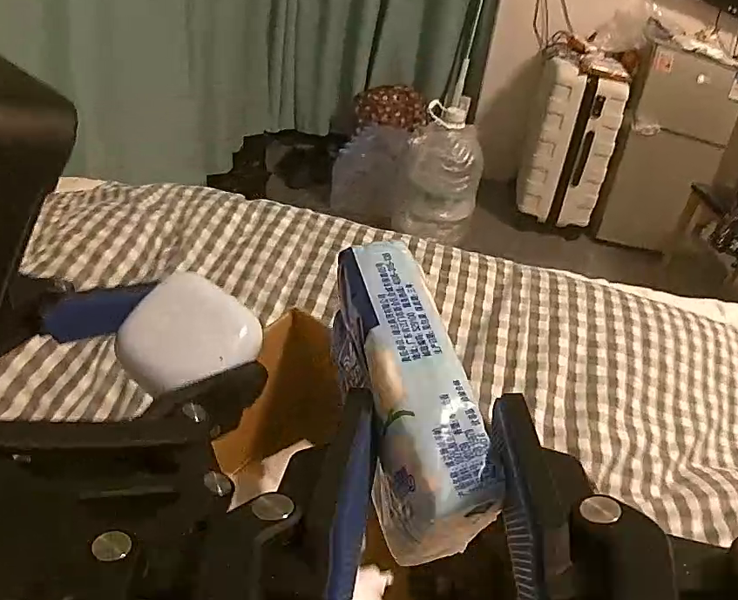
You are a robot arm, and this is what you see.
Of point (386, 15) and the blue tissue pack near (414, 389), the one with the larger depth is point (386, 15).
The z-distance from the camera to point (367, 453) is 11 cm.
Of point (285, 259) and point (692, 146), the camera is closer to point (285, 259).
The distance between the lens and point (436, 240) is 175 cm.
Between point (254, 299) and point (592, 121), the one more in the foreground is point (254, 299).
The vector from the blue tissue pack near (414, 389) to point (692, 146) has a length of 195 cm.
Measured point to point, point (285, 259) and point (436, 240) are 129 cm apart.
